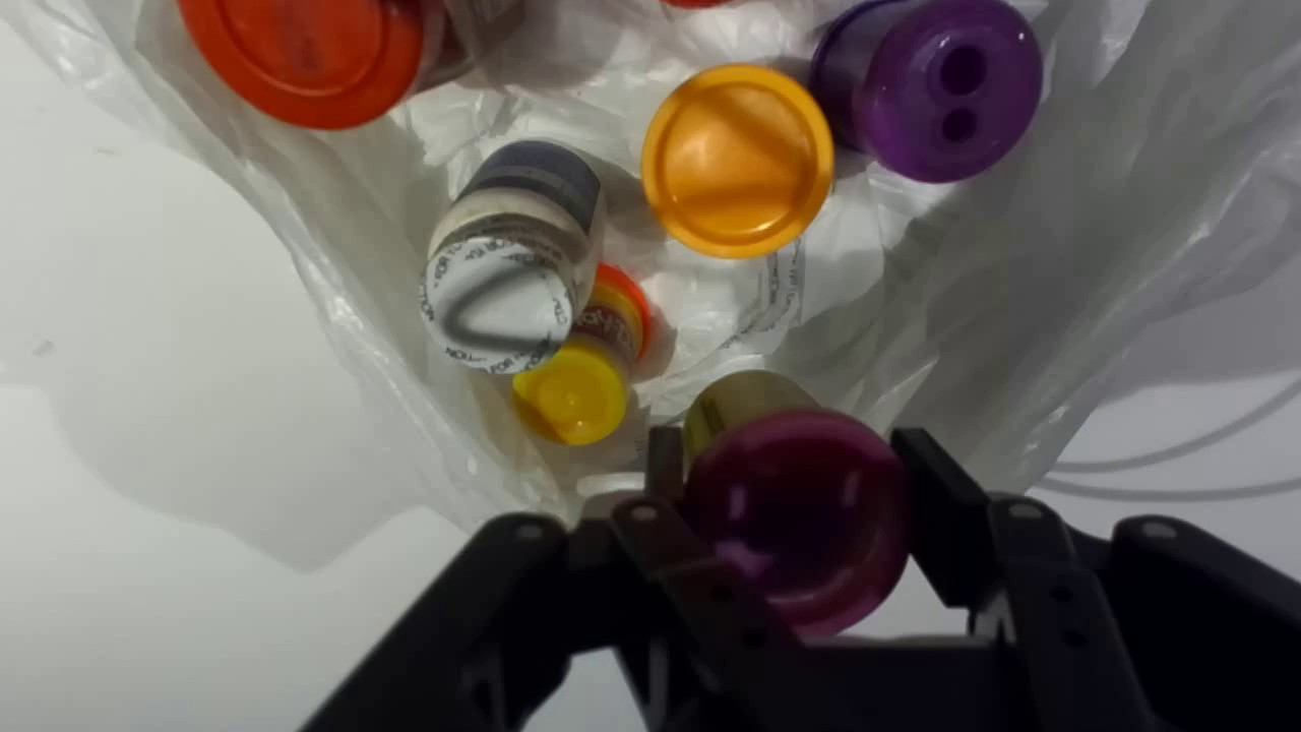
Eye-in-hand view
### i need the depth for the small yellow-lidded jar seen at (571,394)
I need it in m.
Depth: 0.238 m.

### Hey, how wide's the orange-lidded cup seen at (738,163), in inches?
About 2.0 in.

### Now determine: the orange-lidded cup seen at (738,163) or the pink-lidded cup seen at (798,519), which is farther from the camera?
I'd go with the orange-lidded cup.

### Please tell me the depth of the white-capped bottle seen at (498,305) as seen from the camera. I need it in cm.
Roughly 18.8 cm.

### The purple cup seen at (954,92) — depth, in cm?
About 18.4 cm.

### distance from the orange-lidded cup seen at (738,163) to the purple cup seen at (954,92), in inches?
Best guess: 2.2 in.

